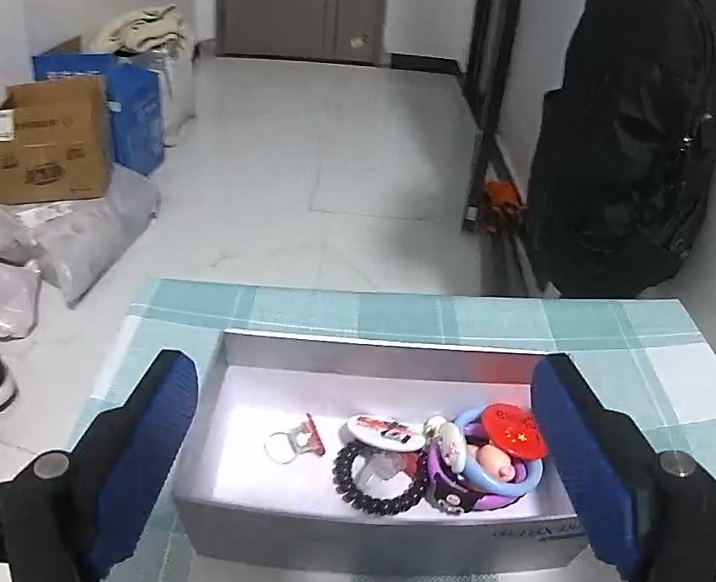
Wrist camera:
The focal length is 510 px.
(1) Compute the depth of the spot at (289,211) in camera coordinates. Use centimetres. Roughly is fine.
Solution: 123 cm.
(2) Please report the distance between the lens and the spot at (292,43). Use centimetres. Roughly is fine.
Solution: 227 cm.
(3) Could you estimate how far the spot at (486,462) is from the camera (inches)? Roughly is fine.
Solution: 9 in.
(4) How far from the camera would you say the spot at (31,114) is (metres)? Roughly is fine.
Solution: 0.82 m.
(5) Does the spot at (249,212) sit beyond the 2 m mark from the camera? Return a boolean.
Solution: False
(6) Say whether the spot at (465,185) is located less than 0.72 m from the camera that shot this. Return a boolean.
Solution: False
